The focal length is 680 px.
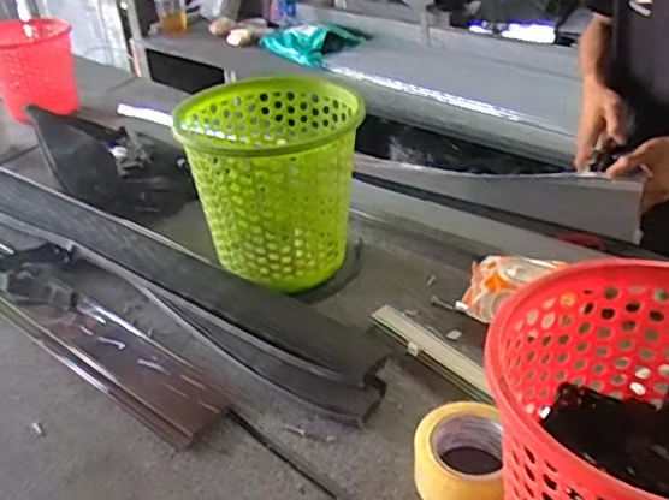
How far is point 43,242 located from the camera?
3.554 ft

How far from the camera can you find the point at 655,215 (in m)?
1.088

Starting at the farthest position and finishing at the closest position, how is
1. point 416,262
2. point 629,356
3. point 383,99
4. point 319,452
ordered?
point 383,99
point 416,262
point 319,452
point 629,356

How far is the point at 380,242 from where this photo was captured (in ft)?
3.494

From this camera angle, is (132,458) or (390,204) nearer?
(132,458)

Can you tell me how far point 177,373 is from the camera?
81.9 centimetres

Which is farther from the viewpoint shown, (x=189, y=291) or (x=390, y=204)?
(x=390, y=204)

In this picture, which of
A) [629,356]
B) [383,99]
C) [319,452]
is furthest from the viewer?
[383,99]

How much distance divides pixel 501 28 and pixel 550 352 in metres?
1.636

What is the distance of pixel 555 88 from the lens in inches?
78.58

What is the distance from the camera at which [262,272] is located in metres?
0.922

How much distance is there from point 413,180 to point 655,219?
15.50 inches

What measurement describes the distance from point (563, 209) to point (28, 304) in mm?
792

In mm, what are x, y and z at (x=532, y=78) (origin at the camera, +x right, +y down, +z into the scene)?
(590, -511, 2015)

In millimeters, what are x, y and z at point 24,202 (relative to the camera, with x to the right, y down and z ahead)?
(-517, -79, 1129)

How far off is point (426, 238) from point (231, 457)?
513mm

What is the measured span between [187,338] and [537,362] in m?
0.472

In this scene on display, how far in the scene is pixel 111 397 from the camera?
78.5 centimetres

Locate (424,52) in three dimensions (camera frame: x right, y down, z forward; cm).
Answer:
(27.6, -60.9, 208.1)

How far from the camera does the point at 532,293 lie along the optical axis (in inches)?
21.09

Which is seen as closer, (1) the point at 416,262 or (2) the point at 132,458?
(2) the point at 132,458

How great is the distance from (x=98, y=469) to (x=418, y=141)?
64.46 inches

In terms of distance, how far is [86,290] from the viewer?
0.973 meters
